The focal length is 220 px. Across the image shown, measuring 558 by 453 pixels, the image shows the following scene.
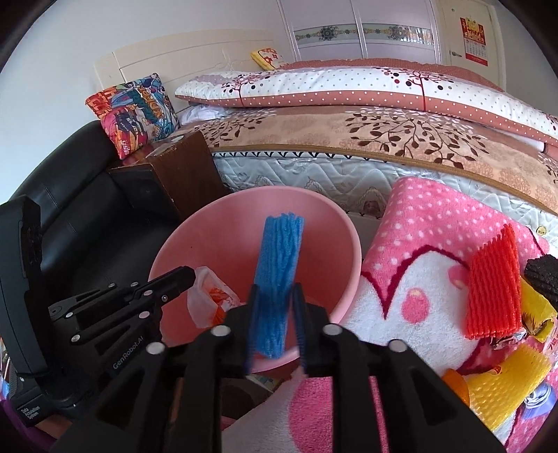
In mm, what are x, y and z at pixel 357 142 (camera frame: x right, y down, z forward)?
(165, -193, 388)

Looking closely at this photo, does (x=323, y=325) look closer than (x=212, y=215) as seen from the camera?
Yes

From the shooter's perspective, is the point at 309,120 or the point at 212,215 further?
the point at 309,120

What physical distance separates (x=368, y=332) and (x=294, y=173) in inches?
17.88

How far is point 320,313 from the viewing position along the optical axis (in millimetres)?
91

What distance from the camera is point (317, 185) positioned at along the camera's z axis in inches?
20.65

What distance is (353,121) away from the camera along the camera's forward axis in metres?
0.444

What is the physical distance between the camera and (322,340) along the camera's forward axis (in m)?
0.074

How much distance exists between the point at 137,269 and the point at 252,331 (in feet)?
1.807

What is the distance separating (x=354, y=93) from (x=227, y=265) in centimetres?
57.5

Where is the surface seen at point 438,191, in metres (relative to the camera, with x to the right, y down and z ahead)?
(0.211, -0.059, 0.219)

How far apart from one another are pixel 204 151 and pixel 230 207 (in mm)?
354

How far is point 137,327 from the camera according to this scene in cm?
8.6

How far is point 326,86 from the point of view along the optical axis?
1.705 feet

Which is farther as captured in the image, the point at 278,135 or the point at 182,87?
the point at 182,87

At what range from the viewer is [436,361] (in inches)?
4.49

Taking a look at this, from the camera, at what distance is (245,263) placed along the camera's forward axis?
0.333 m

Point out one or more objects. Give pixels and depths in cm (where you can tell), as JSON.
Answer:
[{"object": "pink plastic bin", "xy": [314, 202], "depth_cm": 24.0}, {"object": "pink blanket", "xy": [436, 216], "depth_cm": 20.2}, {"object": "blue foam net", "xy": [277, 265]}, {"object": "red foam net", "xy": [492, 289]}, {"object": "crumpled plastic bag", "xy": [209, 296], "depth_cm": 17.9}]
